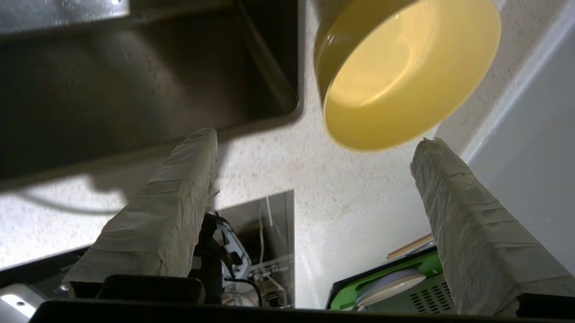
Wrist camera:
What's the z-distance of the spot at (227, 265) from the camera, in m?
It's 0.440 meters away.
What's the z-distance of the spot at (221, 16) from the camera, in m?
It's 0.356 meters away.
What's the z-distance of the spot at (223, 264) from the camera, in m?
It's 0.433 meters away.
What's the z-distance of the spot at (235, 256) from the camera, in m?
It's 0.446 meters away.
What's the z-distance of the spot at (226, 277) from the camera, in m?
It's 0.449 meters away.
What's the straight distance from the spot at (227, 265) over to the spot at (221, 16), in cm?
About 34.9 centimeters apart.
